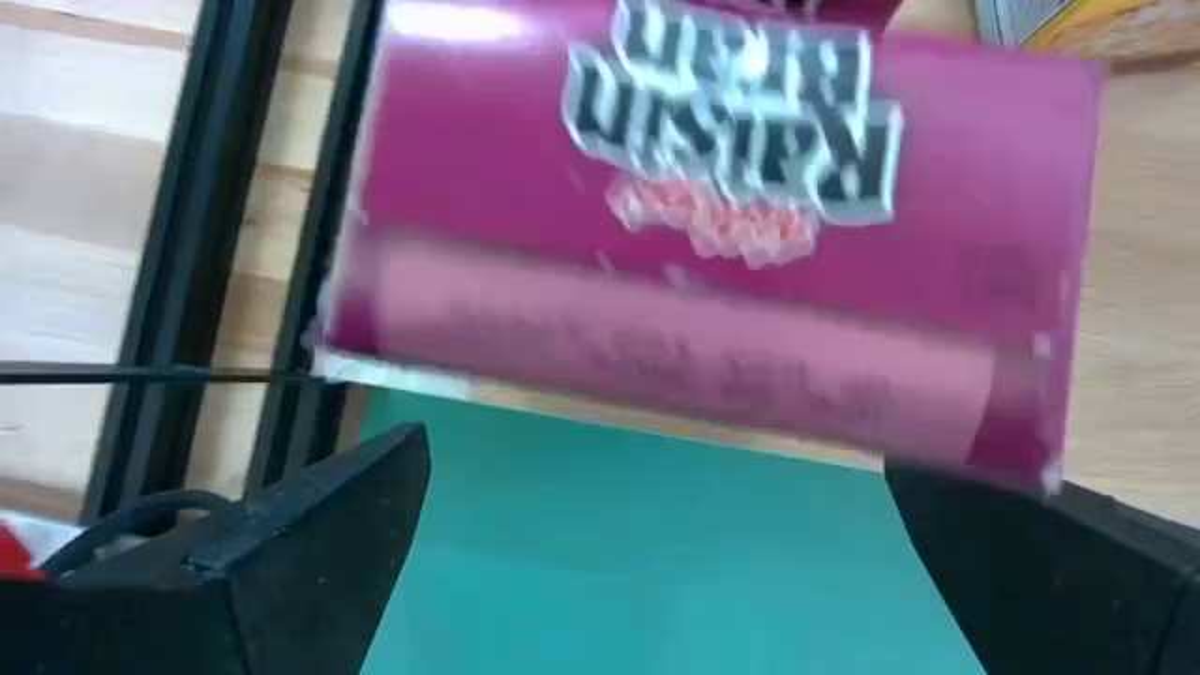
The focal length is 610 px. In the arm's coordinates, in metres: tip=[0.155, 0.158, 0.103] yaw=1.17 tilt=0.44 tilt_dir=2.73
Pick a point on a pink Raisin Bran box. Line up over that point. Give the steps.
Pink Raisin Bran box: at (719, 214)
Going straight down, the gripper lands at: (639, 429)
Error right in the image ≈ 0.000 m
Error up in the image ≈ 0.025 m
Image right, in the arm's axes = (cos(yaw), sin(yaw)) = (cos(1.17), sin(1.17)) = (0.390, 0.921)
Image up, in the arm's axes = (-sin(yaw), cos(yaw)) = (-0.921, 0.390)
Move = error right × image right + error up × image up = 0.000 × (0.390, 0.921) + 0.025 × (-0.921, 0.390) = (-0.023, 0.010) m
Goal = tip + move = (0.155, 0.158) + (-0.023, 0.010) = (0.132, 0.168) m
Length of the move = √((-0.023)² + 0.010²) = 0.025 m
Already lined up (within 0.02 m)? 0.025 ≥ 0.02, so no
